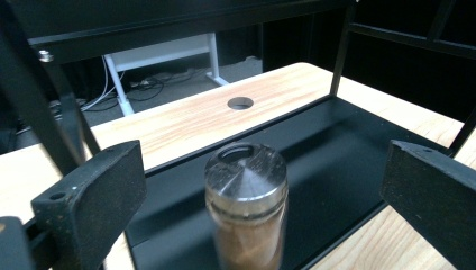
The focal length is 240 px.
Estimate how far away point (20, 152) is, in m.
0.326
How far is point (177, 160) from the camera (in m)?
0.301
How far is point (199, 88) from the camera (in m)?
2.054
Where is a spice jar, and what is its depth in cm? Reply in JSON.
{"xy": [245, 169], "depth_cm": 15.2}
